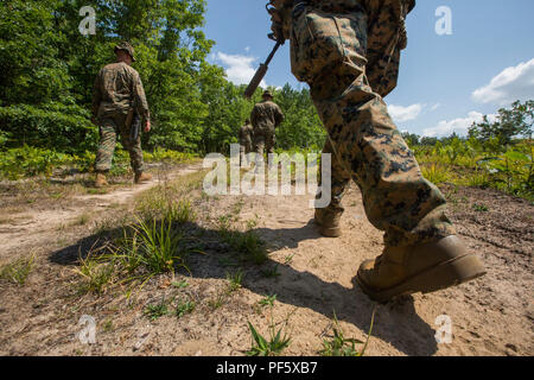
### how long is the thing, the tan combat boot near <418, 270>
Approximately 12.3 inches

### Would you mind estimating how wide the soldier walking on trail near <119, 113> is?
Approximately 22.9 inches

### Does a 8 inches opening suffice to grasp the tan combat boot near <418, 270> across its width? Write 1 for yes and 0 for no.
1

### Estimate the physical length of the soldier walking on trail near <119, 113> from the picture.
Approximately 58.3 inches

